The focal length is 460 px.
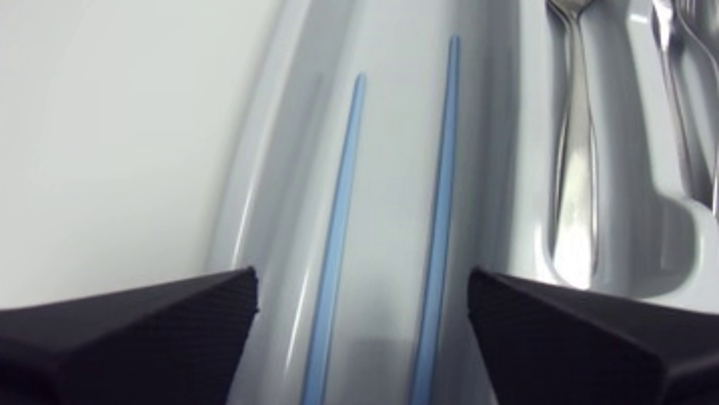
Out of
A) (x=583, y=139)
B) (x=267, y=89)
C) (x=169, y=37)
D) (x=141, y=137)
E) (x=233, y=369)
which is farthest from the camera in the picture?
(x=169, y=37)

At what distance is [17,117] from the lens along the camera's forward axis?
0.207 m

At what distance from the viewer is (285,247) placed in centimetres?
15.8

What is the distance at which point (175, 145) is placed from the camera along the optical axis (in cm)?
19.2

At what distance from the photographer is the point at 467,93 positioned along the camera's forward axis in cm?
19.0

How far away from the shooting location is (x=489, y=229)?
0.146m

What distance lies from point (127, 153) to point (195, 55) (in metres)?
0.060

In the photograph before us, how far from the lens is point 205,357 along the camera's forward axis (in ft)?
0.279

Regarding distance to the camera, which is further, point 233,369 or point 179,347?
point 233,369

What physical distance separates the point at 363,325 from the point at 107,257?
0.112 metres

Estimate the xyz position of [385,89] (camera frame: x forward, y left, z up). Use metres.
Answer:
(0.195, -0.011, 0.049)

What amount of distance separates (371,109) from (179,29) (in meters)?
0.118

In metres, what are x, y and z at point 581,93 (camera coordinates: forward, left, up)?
(0.180, -0.098, 0.047)

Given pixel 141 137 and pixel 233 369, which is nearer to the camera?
pixel 233 369

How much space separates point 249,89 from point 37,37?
17.3 centimetres

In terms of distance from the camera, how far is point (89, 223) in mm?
181

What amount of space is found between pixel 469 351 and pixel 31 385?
130mm

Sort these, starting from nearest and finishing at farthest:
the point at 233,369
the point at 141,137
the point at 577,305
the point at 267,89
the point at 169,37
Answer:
the point at 577,305
the point at 233,369
the point at 267,89
the point at 141,137
the point at 169,37

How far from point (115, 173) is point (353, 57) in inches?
4.86

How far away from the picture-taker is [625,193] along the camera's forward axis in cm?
16.4

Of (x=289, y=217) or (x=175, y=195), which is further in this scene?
(x=175, y=195)

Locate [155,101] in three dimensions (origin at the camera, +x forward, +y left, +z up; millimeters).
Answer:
(202, 100, 47)

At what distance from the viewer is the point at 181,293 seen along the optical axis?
82mm
